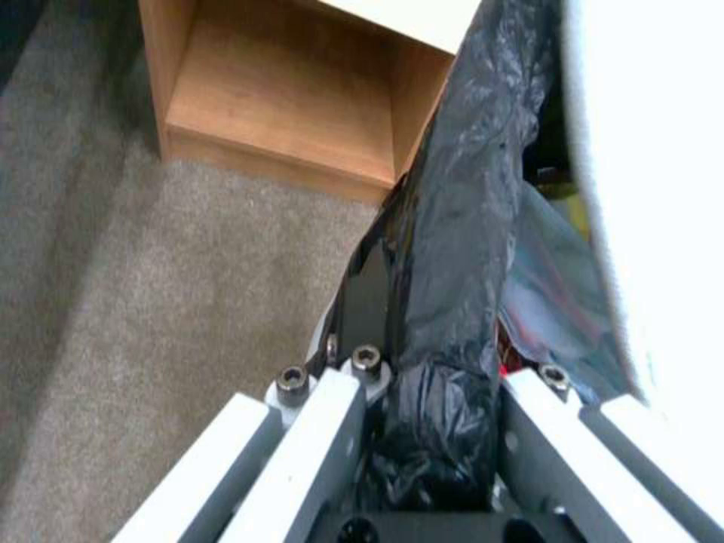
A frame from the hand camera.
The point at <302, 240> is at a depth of 622 mm.
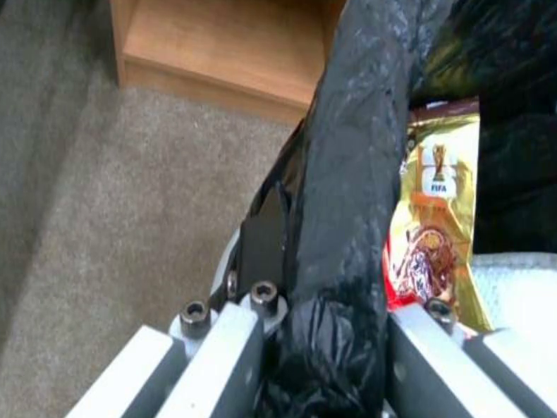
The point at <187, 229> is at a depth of 563 mm.
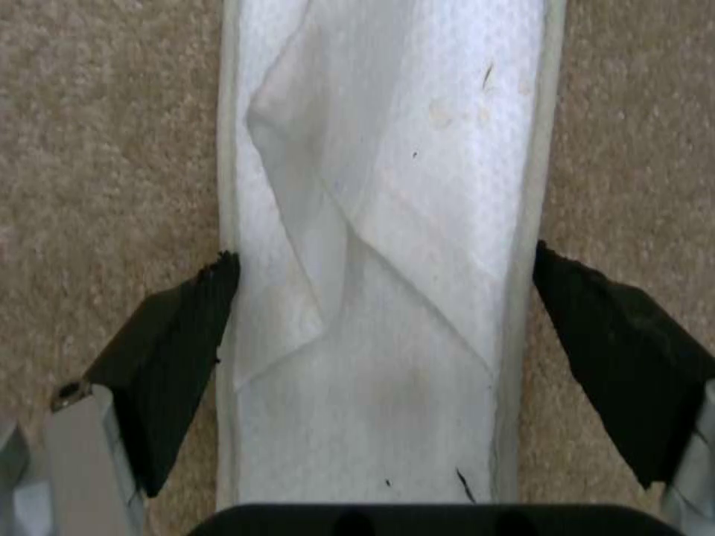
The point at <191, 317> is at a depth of 92 mm.
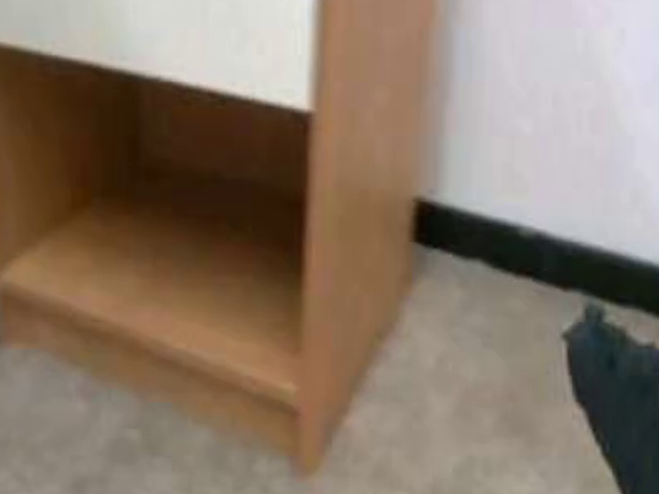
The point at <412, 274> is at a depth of 1049 mm.
